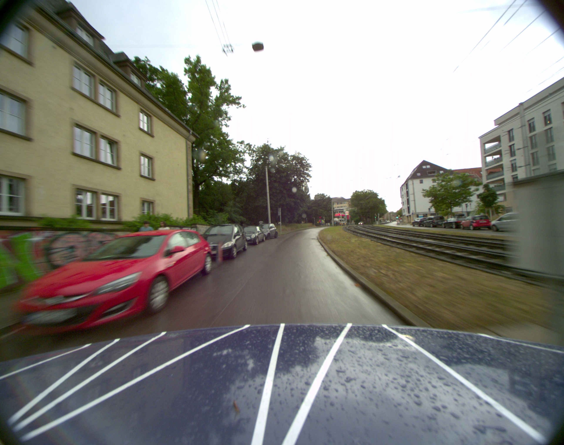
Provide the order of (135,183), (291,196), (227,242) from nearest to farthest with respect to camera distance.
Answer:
(227,242) → (135,183) → (291,196)

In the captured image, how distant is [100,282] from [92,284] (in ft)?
0.28

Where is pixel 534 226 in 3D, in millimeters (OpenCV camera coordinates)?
(2508, 14, 1972)

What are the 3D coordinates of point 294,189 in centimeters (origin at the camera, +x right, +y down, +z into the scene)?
(223, -688, 3907)

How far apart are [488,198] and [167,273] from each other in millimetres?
33921

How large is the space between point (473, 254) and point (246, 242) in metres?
10.6

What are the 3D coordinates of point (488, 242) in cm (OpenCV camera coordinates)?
(1173, 103, 1132)

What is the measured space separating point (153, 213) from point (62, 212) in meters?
6.21

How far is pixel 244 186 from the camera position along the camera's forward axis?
124 ft

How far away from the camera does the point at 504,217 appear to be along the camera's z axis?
81.8 inches

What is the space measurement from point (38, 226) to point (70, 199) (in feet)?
6.72

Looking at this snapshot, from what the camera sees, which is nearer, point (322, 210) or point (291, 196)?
point (291, 196)

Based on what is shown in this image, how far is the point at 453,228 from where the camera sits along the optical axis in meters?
26.9

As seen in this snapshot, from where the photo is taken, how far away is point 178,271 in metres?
4.39

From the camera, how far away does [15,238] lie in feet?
15.5

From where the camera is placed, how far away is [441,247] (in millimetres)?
10254

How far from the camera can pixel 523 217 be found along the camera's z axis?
2032 millimetres

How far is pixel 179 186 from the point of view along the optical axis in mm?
20327

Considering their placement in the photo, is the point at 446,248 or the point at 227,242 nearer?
the point at 227,242

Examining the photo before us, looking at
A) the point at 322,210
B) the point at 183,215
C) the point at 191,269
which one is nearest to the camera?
the point at 191,269

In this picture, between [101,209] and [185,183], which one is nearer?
[101,209]

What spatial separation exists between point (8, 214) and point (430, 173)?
96.2 m

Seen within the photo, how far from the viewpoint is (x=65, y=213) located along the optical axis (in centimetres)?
1084
